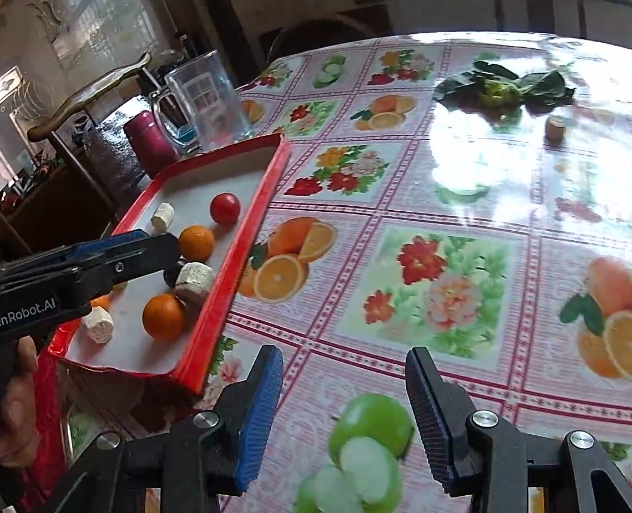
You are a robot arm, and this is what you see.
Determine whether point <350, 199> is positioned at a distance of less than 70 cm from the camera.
Yes.
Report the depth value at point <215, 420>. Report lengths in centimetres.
7.6
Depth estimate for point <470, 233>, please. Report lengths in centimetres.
22.5
